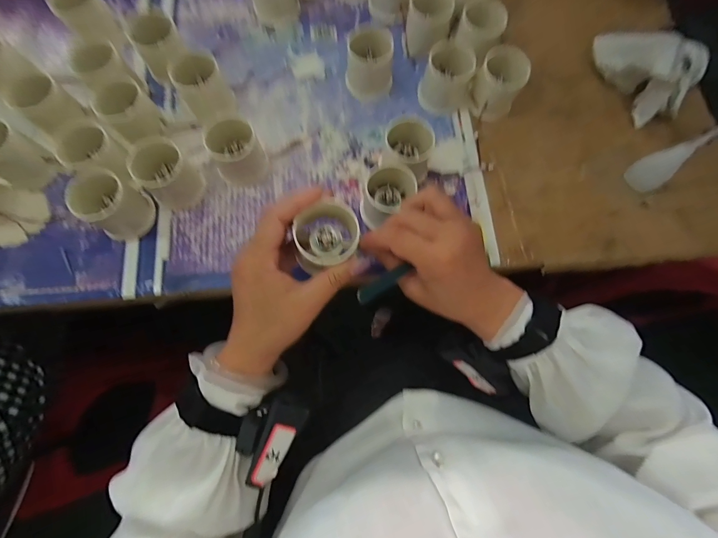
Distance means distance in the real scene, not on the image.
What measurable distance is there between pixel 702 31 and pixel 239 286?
73.3 cm

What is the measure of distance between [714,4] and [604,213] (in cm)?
39.1

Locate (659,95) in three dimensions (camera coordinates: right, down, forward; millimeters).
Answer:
(345, -198, 377)

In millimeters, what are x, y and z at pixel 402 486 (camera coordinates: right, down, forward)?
(31, 152, 231)

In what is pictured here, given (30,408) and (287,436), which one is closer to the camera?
(287,436)

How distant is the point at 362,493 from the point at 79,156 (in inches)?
15.97

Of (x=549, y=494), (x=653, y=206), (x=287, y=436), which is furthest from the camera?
(x=653, y=206)

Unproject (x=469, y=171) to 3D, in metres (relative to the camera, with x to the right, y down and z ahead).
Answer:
(0.127, -0.113, 0.380)

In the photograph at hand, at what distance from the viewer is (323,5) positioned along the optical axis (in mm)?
424

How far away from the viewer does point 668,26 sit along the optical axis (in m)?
0.428

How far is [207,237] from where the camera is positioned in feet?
1.170

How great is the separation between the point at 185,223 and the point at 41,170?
0.170 meters

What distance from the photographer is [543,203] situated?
1.233ft

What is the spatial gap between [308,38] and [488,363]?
43.5 centimetres

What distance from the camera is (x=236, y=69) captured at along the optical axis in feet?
1.333

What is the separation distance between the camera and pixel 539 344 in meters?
0.280

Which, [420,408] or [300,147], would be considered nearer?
[420,408]

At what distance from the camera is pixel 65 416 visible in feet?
2.062

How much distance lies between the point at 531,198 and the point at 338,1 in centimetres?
35.5

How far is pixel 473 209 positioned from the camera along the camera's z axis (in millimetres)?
372

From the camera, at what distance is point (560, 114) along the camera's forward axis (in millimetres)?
406

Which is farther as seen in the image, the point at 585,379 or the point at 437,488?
the point at 585,379

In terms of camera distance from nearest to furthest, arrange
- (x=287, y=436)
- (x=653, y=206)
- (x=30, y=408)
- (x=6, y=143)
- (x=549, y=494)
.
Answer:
(x=549, y=494) < (x=287, y=436) < (x=6, y=143) < (x=653, y=206) < (x=30, y=408)
